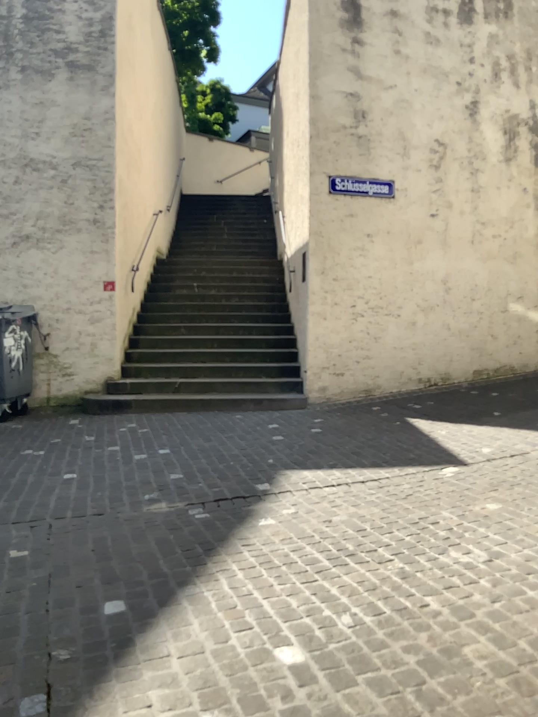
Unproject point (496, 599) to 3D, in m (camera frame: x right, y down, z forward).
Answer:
(0.93, 1.00, 2.44)

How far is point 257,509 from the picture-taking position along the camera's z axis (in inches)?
148

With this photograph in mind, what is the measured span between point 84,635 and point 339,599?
1.03 metres

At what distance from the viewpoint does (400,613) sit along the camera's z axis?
2.36 m

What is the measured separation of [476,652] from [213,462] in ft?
10.3

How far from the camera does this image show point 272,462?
497cm

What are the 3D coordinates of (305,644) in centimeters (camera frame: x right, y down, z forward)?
(13, 105, 216)

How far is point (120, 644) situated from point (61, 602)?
1.64ft

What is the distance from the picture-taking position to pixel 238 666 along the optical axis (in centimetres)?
202

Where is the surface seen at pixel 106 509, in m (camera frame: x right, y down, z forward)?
(-1.05, 0.99, 3.81)

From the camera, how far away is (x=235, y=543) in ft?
10.4

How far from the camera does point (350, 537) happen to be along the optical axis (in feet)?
10.4

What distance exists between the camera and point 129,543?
126 inches

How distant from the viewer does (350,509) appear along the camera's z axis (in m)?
3.66

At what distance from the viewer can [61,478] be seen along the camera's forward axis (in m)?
4.57
